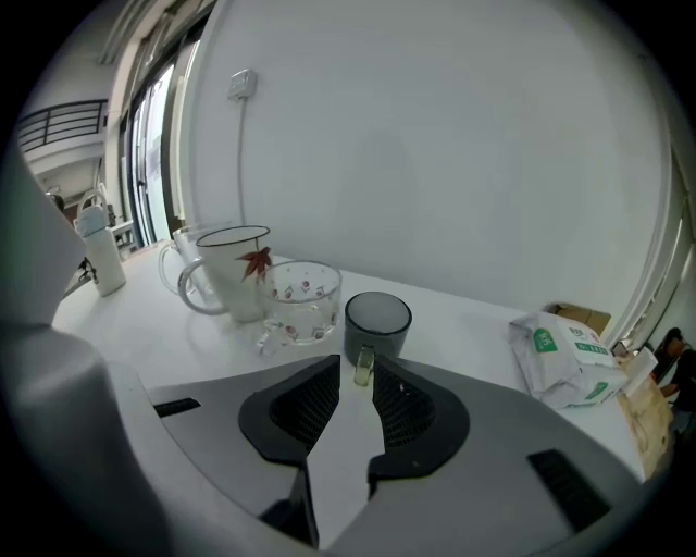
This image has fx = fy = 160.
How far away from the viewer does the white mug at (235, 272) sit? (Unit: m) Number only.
0.129
